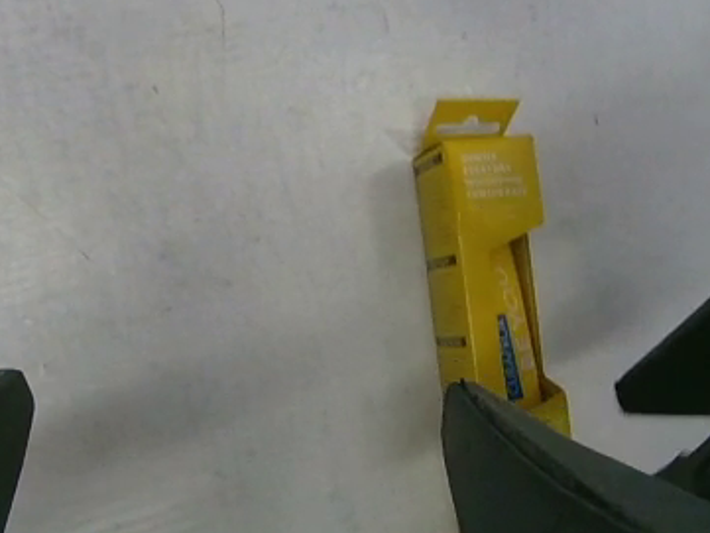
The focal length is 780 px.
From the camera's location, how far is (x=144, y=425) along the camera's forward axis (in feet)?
0.855

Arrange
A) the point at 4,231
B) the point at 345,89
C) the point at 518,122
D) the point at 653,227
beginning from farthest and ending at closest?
the point at 653,227 > the point at 518,122 > the point at 345,89 > the point at 4,231

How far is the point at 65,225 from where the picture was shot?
25.7 centimetres

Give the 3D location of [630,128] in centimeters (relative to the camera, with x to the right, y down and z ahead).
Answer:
(12.1, -6.1, 36.4)

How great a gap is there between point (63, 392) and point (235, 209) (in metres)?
0.089

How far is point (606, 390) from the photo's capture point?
344 millimetres

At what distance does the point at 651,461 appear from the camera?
0.350 meters

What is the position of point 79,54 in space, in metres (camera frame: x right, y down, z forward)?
(-0.097, -0.075, 0.265)

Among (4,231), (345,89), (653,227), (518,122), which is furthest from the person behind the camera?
(653,227)

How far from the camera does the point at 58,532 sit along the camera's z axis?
0.245 meters

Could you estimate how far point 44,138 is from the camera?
0.257 metres

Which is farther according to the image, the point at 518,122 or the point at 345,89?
the point at 518,122

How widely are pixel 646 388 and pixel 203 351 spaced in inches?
6.09

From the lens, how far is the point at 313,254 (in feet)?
0.964

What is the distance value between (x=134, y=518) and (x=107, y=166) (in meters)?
0.123

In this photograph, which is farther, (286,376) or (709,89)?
(709,89)

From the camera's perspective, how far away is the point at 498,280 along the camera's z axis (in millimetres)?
294

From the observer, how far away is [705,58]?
0.386 meters

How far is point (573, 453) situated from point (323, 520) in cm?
19.5

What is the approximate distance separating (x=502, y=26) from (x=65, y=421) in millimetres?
238

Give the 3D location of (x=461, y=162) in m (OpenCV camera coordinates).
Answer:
(0.037, -0.037, 0.288)

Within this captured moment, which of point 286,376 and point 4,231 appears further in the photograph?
point 286,376

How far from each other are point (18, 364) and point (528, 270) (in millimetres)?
189
